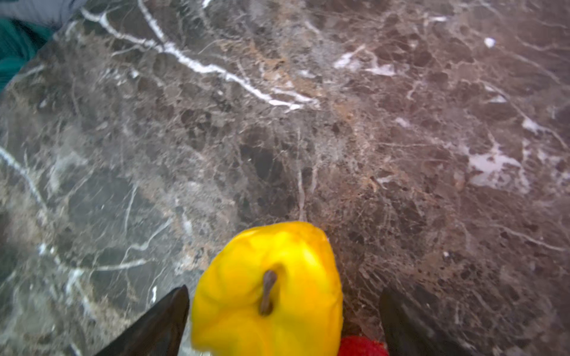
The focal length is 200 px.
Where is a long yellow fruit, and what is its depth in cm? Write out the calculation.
Location: (288, 249)
Edge pixels: (196, 288), (341, 288)
Size in pixels = 341 − 196 = 145 px
Physical size ≈ 5.6 cm
Depth = focal length × physical size / size in pixels = 200 × 5.6 / 145 = 7.7 cm
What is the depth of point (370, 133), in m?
0.141
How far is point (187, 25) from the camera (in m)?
0.191
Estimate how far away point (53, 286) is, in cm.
15.9
